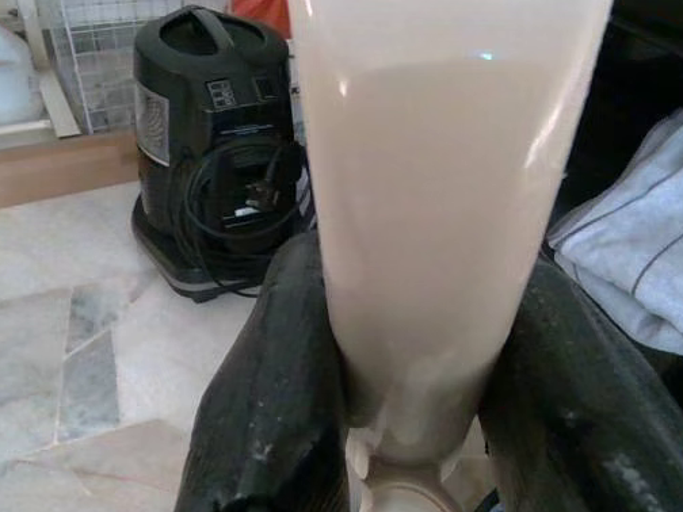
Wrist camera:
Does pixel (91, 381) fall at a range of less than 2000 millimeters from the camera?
yes
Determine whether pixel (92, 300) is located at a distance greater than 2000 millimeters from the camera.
no
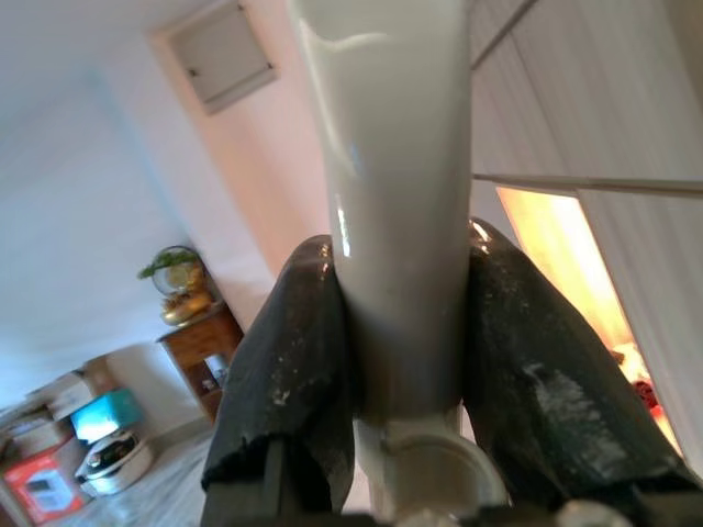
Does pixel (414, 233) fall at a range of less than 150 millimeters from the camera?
yes
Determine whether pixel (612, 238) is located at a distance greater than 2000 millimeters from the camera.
no
